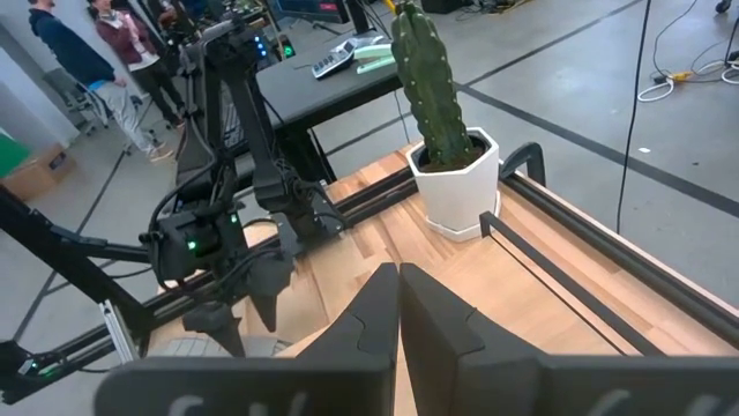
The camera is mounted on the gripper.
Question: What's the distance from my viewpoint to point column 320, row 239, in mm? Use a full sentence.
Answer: The z-distance from the camera to point column 320, row 239 is 728 mm.

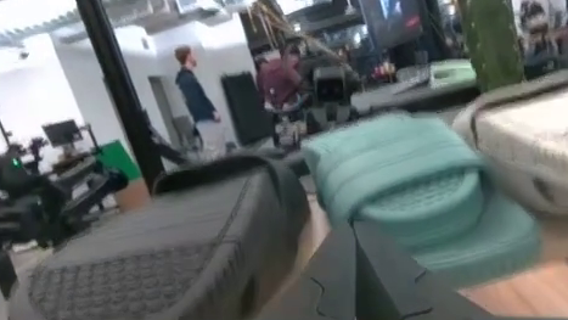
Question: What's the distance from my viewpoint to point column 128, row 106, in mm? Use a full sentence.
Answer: The z-distance from the camera to point column 128, row 106 is 773 mm.

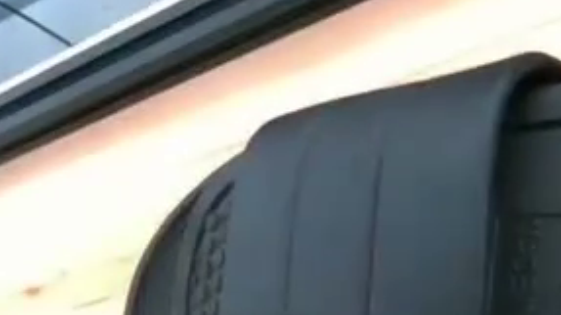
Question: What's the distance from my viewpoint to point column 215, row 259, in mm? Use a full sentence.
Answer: The z-distance from the camera to point column 215, row 259 is 183 mm.

